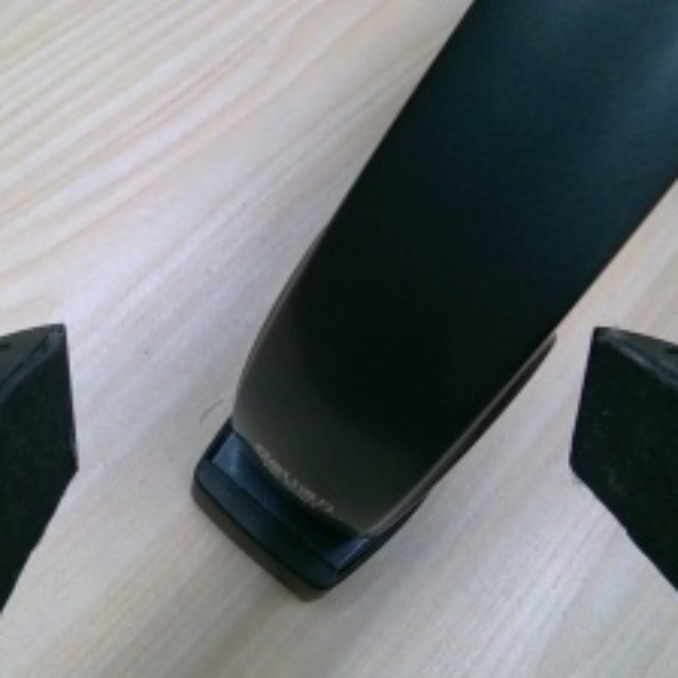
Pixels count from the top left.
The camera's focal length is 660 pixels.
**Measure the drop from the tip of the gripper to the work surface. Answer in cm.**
The tips are 7.2 centimeters up.

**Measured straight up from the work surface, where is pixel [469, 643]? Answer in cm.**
It's 0.0 centimeters up.

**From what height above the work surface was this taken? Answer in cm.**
It's 17.8 centimeters up.

